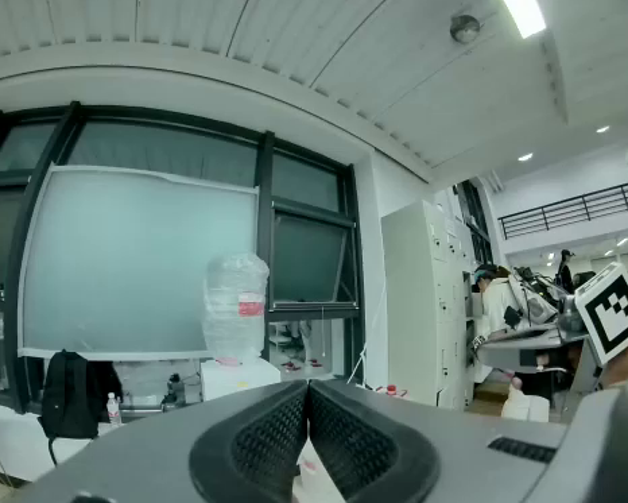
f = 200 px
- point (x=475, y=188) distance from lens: 5.80 metres
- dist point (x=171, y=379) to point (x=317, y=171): 2.20 metres
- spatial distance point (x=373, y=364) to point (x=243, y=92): 2.38 metres
